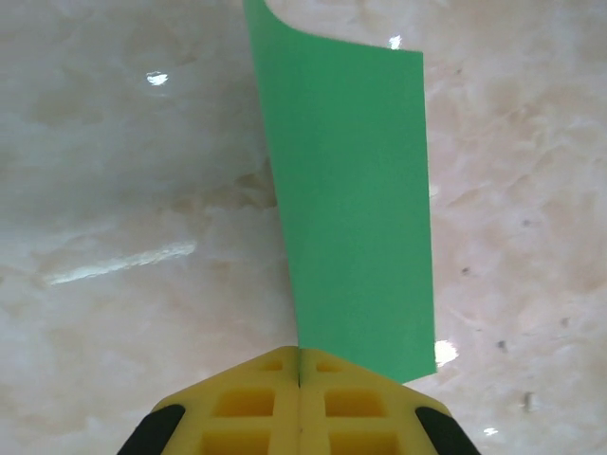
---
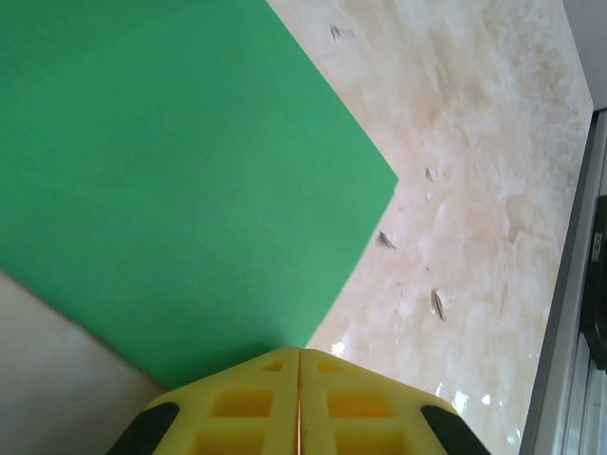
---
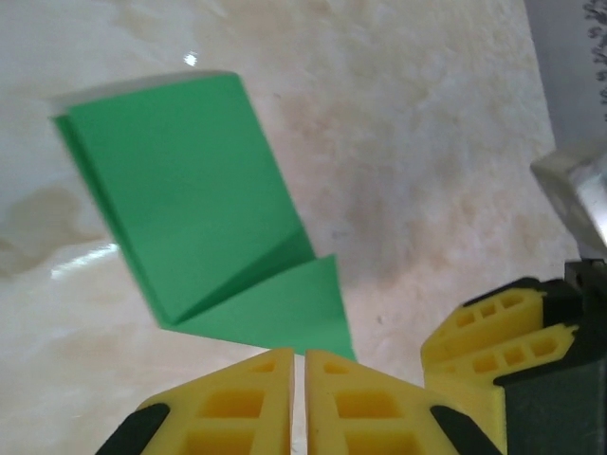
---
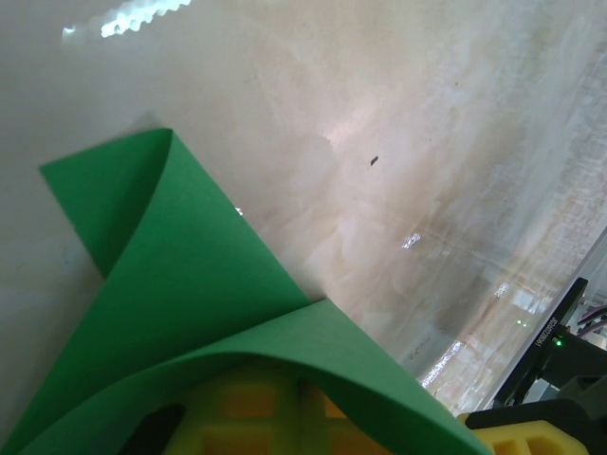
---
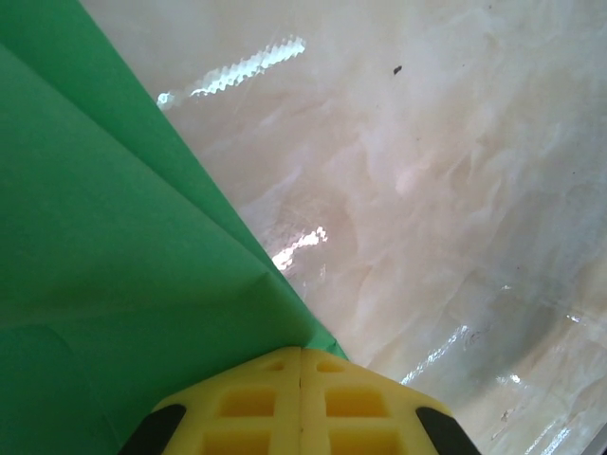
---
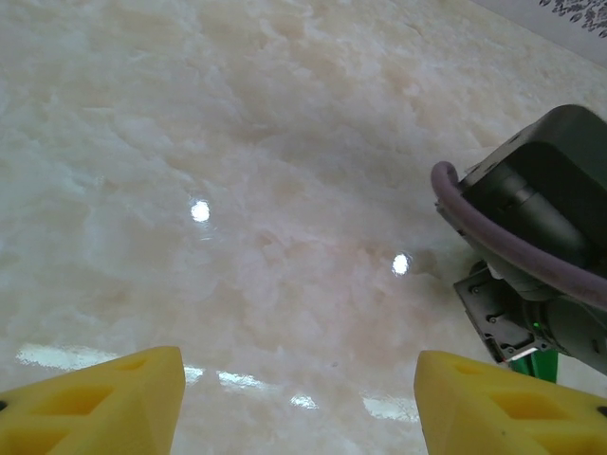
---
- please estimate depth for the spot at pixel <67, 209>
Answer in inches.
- 10.2 in or so.
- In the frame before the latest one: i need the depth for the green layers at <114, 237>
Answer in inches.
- Looks like 2.3 in.
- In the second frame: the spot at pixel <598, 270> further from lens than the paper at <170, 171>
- yes
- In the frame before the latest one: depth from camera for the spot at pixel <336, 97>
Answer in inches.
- Estimated at 3.0 in.
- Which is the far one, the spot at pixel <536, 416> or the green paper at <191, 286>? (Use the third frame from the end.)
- The spot at pixel <536, 416>.
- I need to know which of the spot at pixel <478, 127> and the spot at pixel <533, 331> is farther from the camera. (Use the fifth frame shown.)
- Looks like the spot at pixel <533, 331>.
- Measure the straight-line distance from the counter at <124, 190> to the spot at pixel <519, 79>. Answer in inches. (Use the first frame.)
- They're about 9.5 in apart.
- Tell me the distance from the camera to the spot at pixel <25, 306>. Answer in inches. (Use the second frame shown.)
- 2.6 in.
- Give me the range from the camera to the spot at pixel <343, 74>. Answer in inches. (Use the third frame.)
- It's about 10.2 in away.
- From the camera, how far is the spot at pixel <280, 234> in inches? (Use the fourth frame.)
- Around 2.9 in.
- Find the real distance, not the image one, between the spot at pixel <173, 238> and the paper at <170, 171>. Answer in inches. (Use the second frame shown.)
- Looks like 0.6 in.
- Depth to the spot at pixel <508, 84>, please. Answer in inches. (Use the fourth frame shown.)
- About 4.5 in.
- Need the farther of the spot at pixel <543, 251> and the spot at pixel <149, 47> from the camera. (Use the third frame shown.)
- That would be the spot at pixel <543, 251>.
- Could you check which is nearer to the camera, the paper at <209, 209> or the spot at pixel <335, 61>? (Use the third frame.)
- The paper at <209, 209>, I think.
